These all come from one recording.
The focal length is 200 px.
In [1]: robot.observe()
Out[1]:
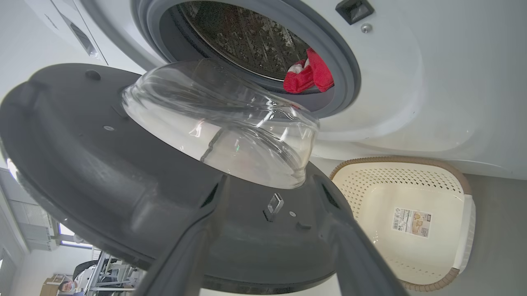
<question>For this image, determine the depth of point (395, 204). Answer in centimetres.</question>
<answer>52.0 cm</answer>
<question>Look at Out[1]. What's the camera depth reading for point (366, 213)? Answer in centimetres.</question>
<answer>53.5 cm</answer>
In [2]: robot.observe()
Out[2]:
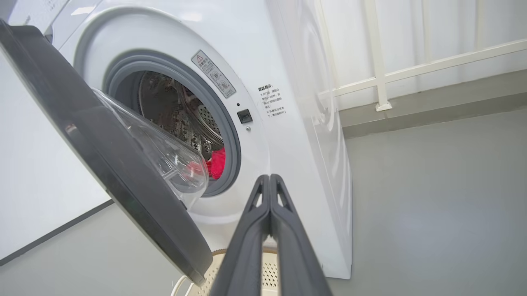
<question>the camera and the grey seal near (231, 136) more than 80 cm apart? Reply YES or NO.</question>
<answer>NO</answer>
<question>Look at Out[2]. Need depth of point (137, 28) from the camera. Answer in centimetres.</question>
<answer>29.3 cm</answer>
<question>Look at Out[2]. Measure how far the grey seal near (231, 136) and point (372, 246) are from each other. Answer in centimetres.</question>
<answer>44.9 cm</answer>
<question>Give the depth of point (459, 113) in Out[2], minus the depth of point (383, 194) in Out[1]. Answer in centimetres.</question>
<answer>17.5 cm</answer>
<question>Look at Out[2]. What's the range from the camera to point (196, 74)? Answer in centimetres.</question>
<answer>31.8 cm</answer>
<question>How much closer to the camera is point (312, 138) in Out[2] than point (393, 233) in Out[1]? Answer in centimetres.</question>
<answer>19.5 cm</answer>
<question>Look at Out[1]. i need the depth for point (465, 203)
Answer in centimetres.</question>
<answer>37.1 cm</answer>
